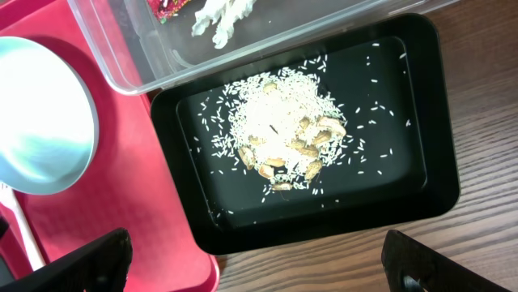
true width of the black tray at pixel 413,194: 10.7 inches
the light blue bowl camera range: 12.5 inches
